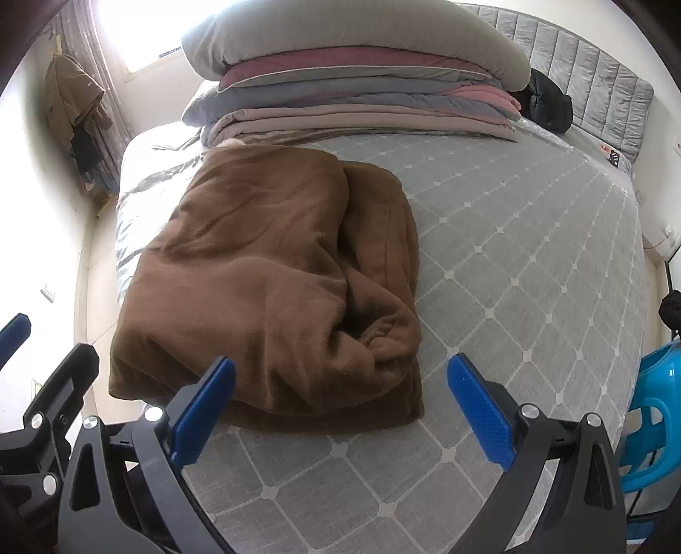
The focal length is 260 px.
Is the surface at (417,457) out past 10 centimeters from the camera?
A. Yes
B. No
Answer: A
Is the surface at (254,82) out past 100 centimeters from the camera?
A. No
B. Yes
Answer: A
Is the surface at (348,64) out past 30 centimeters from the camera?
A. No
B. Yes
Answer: B
